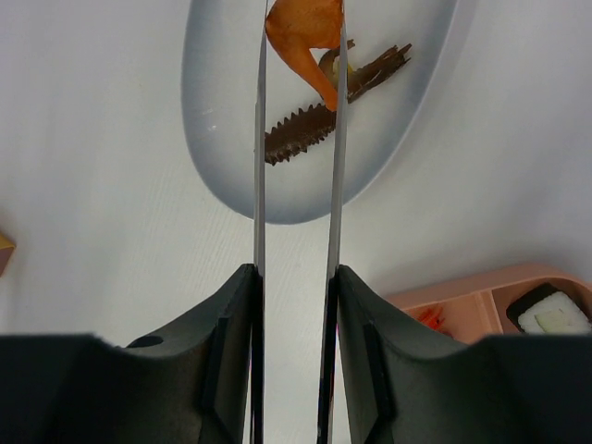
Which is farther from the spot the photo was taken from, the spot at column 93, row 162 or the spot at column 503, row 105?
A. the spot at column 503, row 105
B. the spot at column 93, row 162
B.
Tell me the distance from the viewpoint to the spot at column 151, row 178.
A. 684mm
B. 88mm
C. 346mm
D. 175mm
C.
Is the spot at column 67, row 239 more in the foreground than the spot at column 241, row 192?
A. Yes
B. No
B.
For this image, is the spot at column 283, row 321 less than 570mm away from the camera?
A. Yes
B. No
A.
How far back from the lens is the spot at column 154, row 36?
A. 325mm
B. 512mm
A.
